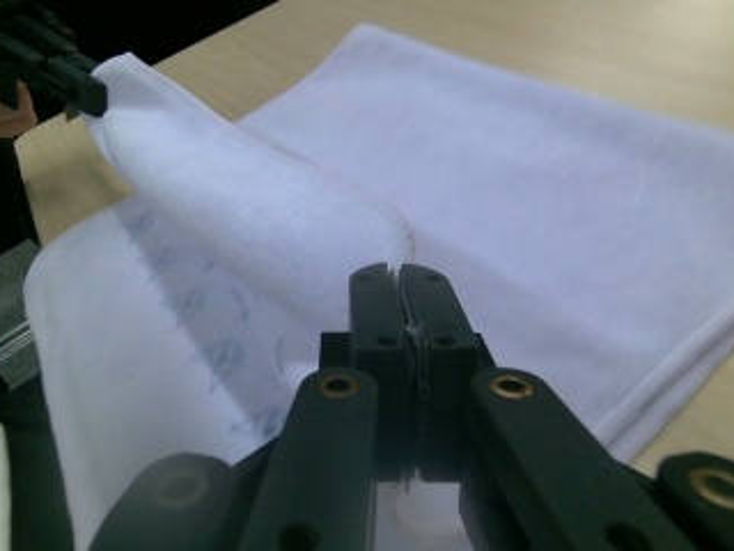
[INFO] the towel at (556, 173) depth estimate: 0.290 m
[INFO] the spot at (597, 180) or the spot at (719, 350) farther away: the spot at (597, 180)
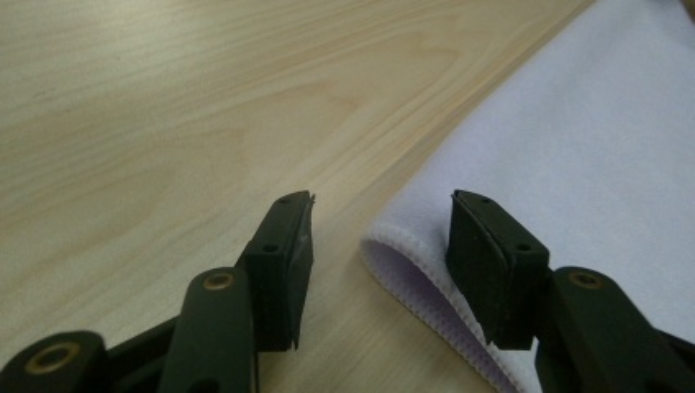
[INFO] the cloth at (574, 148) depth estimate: 0.189 m
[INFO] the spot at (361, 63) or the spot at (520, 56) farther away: the spot at (520, 56)
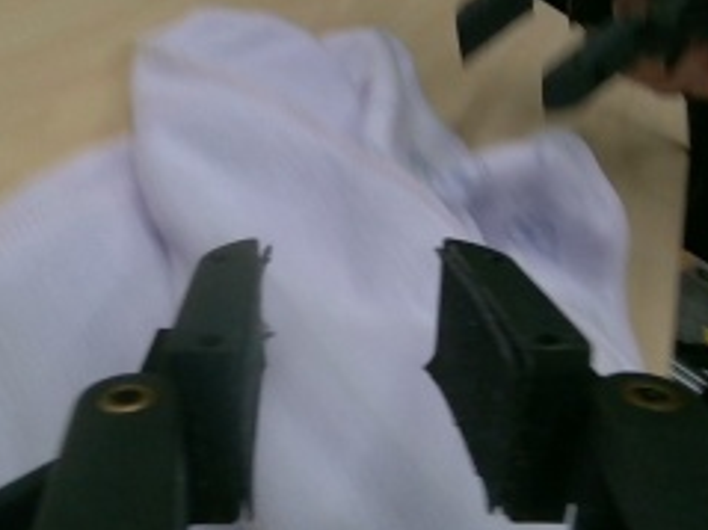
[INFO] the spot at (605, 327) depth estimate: 0.281 m
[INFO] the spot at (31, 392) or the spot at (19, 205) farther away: the spot at (19, 205)
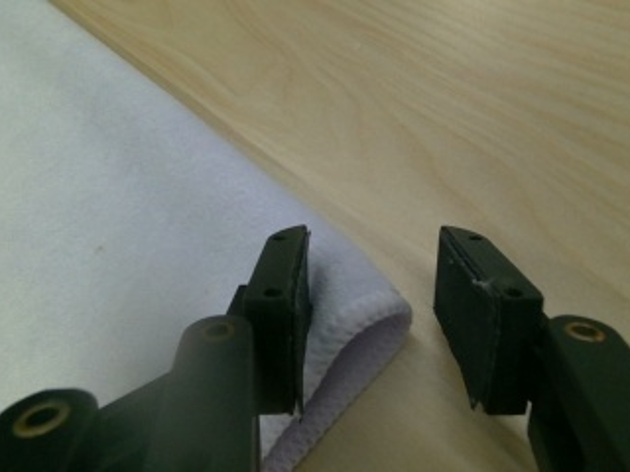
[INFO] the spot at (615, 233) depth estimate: 0.115 m
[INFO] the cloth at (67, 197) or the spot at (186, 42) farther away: the spot at (186, 42)
